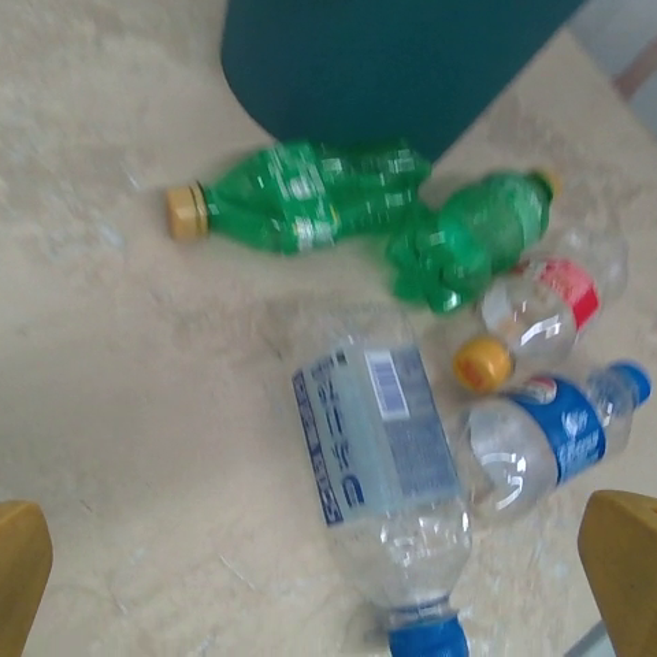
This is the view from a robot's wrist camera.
Would a rightward swipe starting at the yellow cap @ column 482, row 362, as seen by the camera, head toward the green bottle @ column 297, row 197?
=> no
Suppose the image is mirrored top-to-bottom; is the barcode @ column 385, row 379 then positioned lower in it than the green bottle @ column 297, row 197?
=> no
If a laser pointer held at the yellow cap @ column 482, row 362 put its dot on the green bottle @ column 297, row 197, in which direction across the image was it shining, left or right?
=> left
